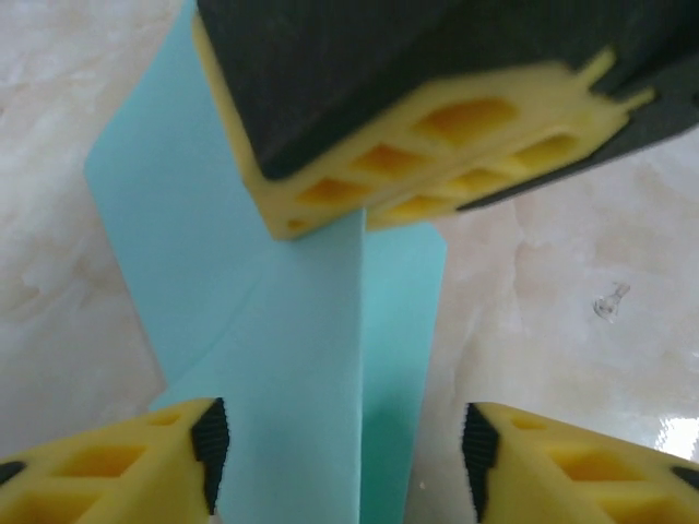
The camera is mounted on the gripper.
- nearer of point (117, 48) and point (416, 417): Point (416, 417)
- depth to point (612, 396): 0.118 meters
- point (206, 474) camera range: 0.086 meters
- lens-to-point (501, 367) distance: 0.123 meters
